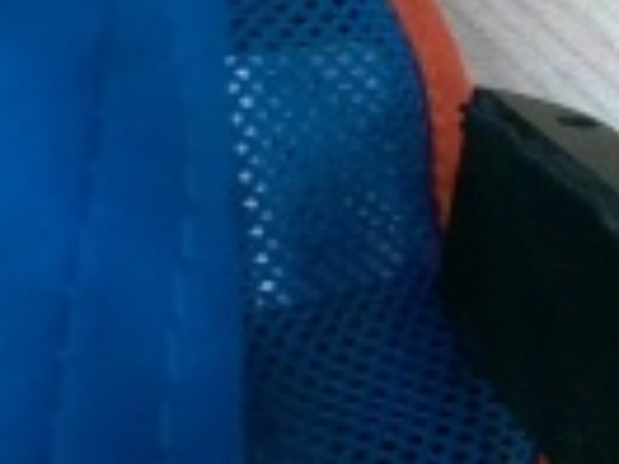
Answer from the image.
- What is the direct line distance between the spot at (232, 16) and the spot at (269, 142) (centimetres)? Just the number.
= 1.3
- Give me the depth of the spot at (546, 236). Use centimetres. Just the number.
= 8.9
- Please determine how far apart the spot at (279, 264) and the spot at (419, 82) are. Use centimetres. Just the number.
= 2.2
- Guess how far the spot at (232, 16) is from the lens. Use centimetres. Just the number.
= 10.2
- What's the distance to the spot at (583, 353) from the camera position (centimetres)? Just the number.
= 8.6
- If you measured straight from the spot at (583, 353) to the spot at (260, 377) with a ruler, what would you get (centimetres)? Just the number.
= 3.0
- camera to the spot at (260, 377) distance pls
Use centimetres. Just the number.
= 10.2
